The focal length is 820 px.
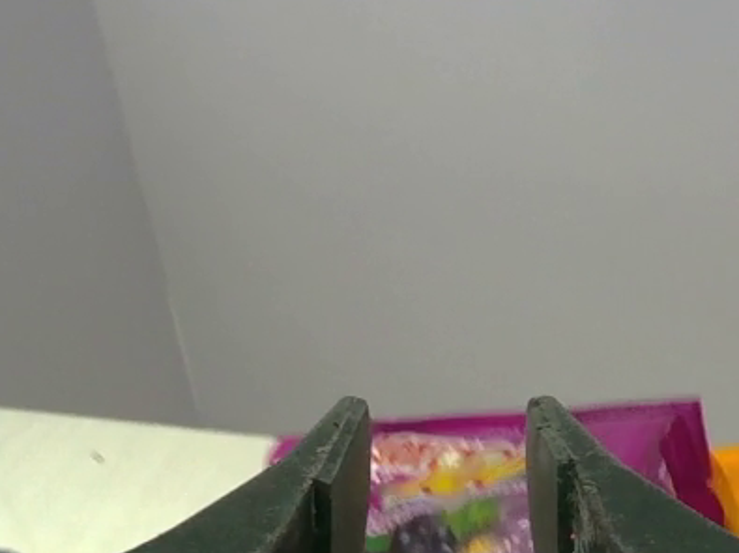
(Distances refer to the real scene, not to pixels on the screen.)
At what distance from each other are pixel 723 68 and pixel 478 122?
0.141 m

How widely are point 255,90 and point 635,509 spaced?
52.3 centimetres

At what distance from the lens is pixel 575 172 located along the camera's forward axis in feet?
1.392

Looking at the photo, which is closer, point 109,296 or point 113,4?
point 113,4

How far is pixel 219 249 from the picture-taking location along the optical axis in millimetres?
686

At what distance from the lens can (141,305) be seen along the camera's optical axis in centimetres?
75.1

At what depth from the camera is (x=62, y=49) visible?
2.106ft

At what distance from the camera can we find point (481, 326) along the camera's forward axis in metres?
0.512

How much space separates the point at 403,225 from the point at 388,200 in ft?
0.060

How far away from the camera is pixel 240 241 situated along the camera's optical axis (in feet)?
2.172

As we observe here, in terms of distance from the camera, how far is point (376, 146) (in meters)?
0.517

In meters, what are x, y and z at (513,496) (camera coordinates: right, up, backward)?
(0.040, -0.061, -0.220)

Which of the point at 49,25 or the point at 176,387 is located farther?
the point at 176,387

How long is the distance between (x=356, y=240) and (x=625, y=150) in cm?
21.6

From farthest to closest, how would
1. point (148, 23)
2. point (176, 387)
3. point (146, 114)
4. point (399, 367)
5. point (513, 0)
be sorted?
point (176, 387) → point (146, 114) → point (148, 23) → point (399, 367) → point (513, 0)

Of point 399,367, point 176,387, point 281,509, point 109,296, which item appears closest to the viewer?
point 281,509

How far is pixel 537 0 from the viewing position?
0.407m

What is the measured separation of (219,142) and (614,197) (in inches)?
12.67

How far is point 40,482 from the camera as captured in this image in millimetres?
335

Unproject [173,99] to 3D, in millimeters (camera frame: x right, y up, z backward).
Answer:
(-146, 133, -644)

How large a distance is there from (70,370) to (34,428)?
359 millimetres

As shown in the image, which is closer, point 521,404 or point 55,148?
point 521,404

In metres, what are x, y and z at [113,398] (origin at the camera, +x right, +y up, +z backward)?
(-0.227, -0.111, -0.750)
